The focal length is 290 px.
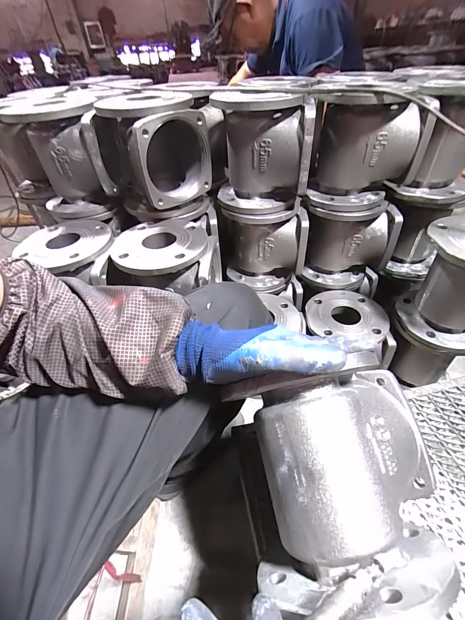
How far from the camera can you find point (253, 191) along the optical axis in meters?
0.61

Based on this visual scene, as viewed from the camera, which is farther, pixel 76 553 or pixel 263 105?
pixel 263 105

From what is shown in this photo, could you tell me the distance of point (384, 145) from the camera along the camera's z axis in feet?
1.73

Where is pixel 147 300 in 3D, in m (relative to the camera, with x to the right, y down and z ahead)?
(-0.085, -0.010, 0.291)

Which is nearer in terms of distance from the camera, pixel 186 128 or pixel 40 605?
pixel 40 605

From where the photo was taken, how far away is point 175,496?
1.904 ft

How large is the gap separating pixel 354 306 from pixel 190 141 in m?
0.49

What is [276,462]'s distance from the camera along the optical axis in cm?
28.4

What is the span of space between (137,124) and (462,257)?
1.838ft

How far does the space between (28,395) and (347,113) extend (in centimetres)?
63.9

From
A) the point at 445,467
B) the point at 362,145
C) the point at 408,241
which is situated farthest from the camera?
the point at 408,241

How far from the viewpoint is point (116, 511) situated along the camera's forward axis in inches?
11.34

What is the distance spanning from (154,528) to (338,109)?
82.4cm

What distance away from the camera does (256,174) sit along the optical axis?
575 mm

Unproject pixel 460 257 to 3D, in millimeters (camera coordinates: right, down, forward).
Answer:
(362, -83, 462)

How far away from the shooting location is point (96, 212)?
0.64 meters

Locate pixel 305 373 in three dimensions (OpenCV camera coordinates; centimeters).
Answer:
(6.2, 5.4, 24.6)

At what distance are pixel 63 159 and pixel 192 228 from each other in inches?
11.05

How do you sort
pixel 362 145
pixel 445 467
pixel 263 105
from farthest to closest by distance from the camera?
pixel 362 145 > pixel 263 105 > pixel 445 467

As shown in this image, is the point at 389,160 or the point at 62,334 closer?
the point at 62,334

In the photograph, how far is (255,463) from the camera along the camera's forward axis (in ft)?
1.43

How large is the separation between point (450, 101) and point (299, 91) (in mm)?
254

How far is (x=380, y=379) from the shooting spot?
0.37 m
